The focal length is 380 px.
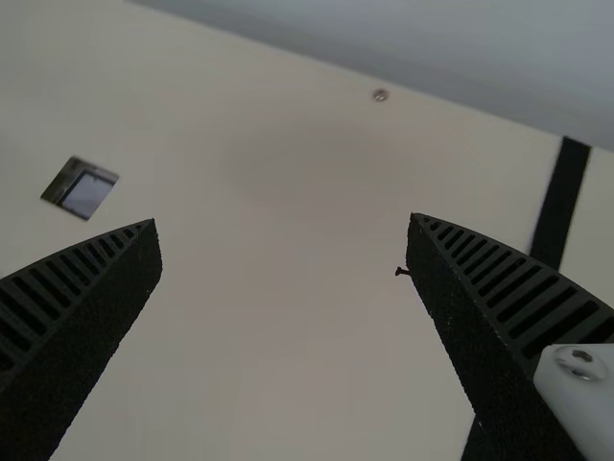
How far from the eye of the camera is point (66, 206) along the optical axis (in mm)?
349

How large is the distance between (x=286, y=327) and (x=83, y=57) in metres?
0.38

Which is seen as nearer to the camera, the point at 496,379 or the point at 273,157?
the point at 496,379

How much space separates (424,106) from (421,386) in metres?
0.24

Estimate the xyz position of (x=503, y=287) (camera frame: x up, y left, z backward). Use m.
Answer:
(-0.012, -0.042, -0.081)

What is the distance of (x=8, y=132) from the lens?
38.7 centimetres

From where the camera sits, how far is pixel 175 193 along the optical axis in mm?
342

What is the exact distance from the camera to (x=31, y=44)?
1.412ft

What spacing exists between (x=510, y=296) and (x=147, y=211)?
321 millimetres

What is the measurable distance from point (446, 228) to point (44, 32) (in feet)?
1.74

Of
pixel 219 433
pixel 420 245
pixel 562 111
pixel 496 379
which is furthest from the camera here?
pixel 562 111

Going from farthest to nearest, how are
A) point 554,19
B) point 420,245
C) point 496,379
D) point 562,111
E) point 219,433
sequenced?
point 562,111, point 554,19, point 219,433, point 420,245, point 496,379

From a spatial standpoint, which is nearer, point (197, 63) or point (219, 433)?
point (219, 433)

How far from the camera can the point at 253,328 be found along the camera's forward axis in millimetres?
292

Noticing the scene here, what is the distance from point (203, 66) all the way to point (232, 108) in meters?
0.07

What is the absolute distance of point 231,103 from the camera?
0.37 m

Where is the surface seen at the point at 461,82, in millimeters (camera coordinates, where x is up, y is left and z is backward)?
(145, -152, -368)

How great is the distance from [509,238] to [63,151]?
42.0 cm

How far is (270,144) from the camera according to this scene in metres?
0.35

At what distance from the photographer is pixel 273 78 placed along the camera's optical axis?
1.244ft

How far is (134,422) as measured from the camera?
27.5 cm

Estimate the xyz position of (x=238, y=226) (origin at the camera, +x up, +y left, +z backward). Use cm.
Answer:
(0.3, 6.0, -32.4)
